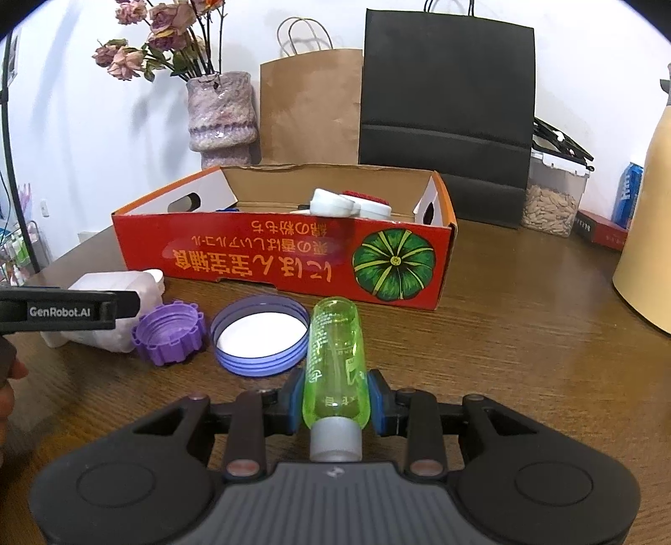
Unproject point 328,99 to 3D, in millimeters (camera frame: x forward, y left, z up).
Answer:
(428, 14, 328)

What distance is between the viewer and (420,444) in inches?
2.58

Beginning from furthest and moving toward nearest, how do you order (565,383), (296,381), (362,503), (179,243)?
(179,243), (565,383), (296,381), (362,503)

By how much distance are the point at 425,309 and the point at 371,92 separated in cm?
33.6

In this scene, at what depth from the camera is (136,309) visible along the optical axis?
0.606 ft

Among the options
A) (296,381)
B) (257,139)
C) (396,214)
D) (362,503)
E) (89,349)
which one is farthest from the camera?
(257,139)

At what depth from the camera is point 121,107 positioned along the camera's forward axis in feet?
1.942

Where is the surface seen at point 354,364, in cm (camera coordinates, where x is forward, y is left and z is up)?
(13.0, -0.7, -2.6)

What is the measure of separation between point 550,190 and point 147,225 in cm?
51.9

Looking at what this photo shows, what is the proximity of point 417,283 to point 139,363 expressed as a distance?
0.680ft

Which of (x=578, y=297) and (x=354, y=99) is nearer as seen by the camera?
(x=578, y=297)

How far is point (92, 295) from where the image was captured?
4.71 inches

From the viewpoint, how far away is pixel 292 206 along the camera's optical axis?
444 millimetres

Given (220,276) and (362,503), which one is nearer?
(362,503)

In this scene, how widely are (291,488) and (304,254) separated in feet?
0.632

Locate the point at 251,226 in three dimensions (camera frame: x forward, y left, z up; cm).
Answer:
(22.4, 6.4, 5.7)

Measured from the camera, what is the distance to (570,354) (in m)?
0.188

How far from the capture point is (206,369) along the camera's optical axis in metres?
0.183

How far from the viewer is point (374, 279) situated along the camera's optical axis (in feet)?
0.748

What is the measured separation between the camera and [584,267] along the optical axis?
0.310 meters

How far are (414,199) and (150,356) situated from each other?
0.363m

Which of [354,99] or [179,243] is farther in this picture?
[354,99]

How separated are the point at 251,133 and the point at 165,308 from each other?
436mm
